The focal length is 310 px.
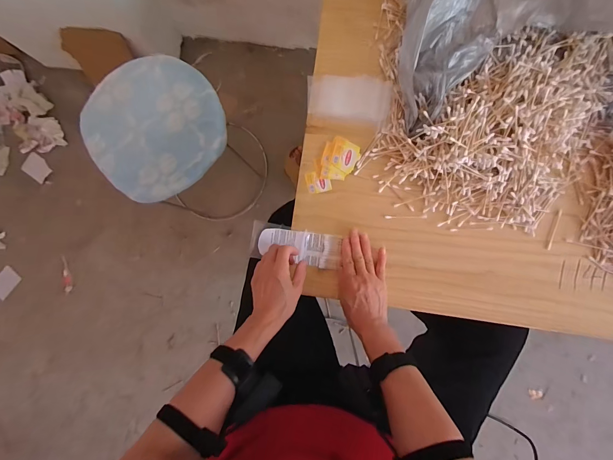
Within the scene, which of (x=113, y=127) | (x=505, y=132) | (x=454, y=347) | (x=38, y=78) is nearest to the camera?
(x=505, y=132)

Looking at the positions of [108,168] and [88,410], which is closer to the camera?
[108,168]

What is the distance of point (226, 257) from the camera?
107.6 cm

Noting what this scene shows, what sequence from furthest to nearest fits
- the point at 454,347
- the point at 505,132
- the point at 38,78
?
the point at 38,78 → the point at 454,347 → the point at 505,132

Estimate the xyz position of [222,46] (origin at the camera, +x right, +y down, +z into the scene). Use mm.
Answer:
(-287, -628, 1073)

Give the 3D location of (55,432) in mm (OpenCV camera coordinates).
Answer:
(-850, 687, 1061)

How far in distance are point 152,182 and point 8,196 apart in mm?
847

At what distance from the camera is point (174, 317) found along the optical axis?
1080 millimetres

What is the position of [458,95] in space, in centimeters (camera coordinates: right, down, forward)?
(24.7, -21.7, 50.7)

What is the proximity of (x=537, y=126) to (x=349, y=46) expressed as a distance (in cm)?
34.0

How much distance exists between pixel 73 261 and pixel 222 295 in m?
0.535

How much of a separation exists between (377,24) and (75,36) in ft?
2.691

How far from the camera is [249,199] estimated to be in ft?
3.524

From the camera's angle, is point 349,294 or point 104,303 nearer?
point 349,294

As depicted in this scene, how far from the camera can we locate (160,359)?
107.7 centimetres

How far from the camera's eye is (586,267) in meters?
0.512

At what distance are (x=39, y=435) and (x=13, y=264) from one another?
60.0 centimetres

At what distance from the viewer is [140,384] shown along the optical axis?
1.087 meters

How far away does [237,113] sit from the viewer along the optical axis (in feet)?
3.430

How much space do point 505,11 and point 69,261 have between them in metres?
1.364

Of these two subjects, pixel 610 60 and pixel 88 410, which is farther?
pixel 88 410

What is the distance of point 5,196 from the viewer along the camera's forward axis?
3.628ft

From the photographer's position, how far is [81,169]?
108.1 cm
